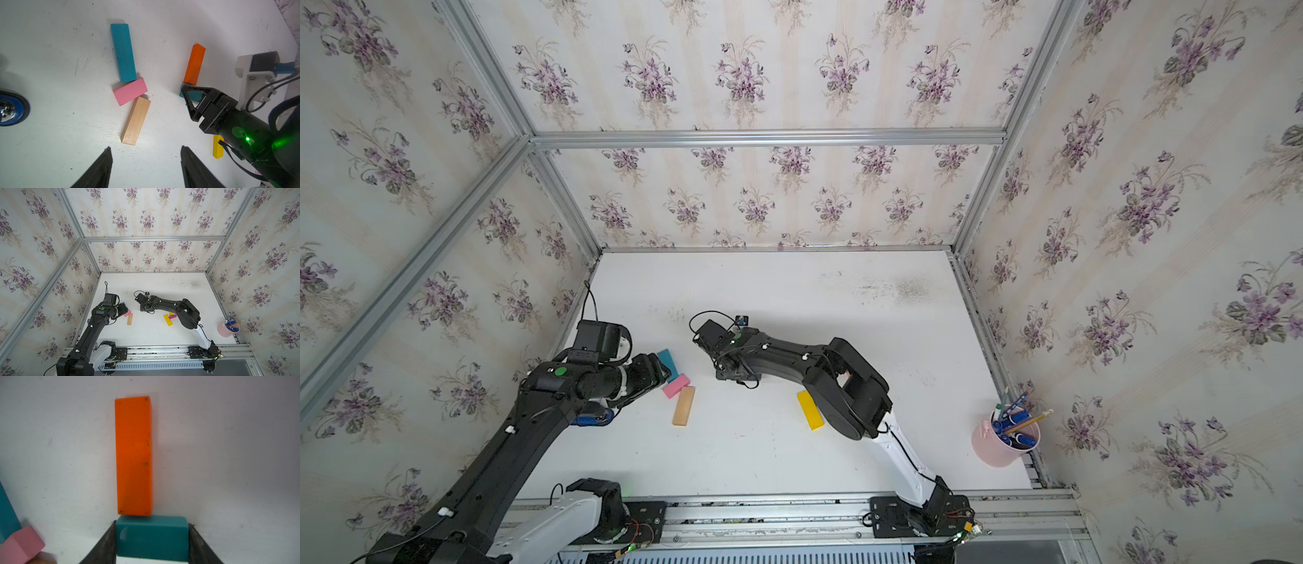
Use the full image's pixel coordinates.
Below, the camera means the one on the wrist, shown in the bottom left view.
can u tell if the orange block near (x=134, y=456) is left or right of gripper
Answer: Left.
how far forward must the claw go to be level with the orange block near (x=134, y=456)
Answer: 15mm.
vertical gripper-frame offset to the orange block near (x=134, y=456)?
Answer: 60mm up.
